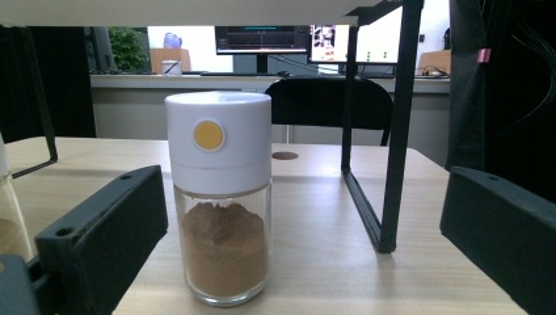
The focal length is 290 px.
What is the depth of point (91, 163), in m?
0.45
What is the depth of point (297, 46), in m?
1.83
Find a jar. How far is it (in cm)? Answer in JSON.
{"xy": [219, 121], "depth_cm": 13.8}
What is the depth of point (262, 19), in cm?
33.2
